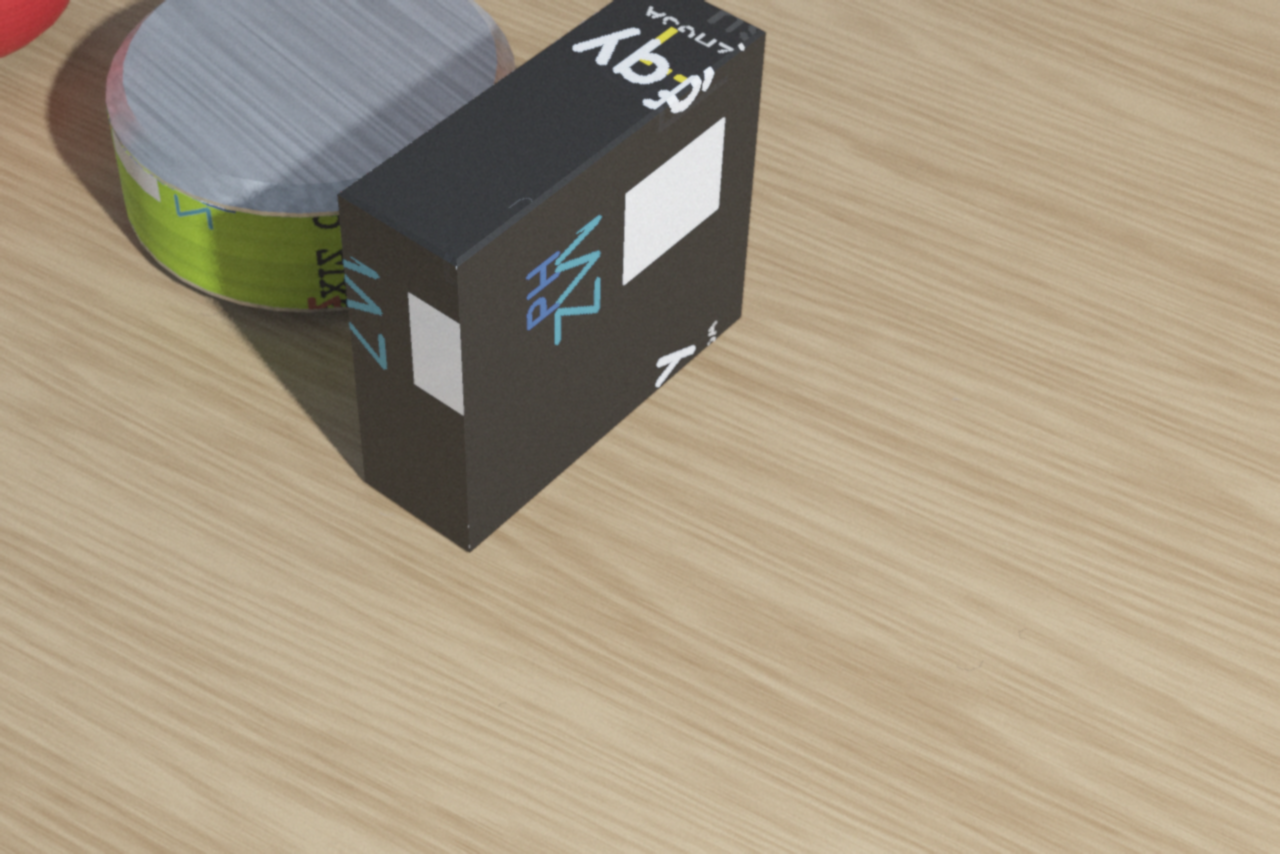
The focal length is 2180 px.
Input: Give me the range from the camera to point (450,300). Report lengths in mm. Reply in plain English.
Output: The camera is 361 mm from point (450,300).
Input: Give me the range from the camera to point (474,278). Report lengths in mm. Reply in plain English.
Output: The camera is 360 mm from point (474,278).
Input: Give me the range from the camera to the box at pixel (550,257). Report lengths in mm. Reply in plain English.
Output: The camera is 377 mm from the box at pixel (550,257).
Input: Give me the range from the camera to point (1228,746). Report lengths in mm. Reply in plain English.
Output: The camera is 384 mm from point (1228,746).
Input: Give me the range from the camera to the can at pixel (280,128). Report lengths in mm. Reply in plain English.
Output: The camera is 437 mm from the can at pixel (280,128).
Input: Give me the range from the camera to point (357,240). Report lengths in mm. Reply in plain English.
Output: The camera is 370 mm from point (357,240).
